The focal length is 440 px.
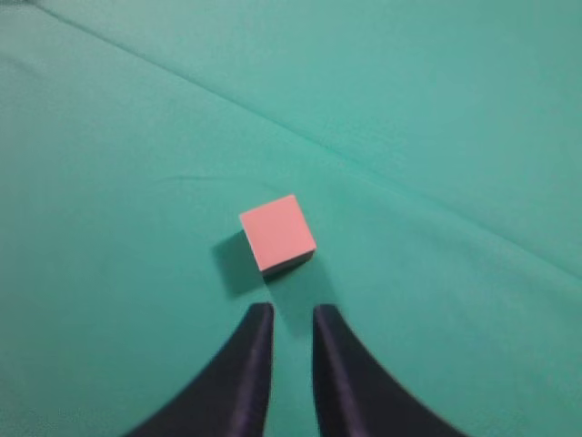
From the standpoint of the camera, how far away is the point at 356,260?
253 millimetres

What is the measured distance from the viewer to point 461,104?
0.28 m

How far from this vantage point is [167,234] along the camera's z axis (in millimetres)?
258

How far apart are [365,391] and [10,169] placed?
0.875 feet

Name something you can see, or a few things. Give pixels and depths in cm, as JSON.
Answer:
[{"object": "cube", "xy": [277, 232], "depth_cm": 22.6}]

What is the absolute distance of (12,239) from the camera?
254 mm

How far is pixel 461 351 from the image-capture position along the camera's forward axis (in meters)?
0.24

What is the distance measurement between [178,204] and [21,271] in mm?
92

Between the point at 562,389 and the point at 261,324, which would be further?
the point at 562,389

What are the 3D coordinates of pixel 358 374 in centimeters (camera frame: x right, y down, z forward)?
(1.2, 3.1, 8.1)

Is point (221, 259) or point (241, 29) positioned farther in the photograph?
point (241, 29)

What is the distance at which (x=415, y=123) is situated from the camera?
279mm

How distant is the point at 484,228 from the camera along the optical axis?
25.8cm

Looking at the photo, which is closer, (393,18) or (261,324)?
(261,324)

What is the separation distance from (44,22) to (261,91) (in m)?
0.15

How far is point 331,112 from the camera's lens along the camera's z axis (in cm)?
28.2

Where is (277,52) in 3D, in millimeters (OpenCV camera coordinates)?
(-10, -99, 295)

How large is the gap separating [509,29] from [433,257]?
6.57 inches
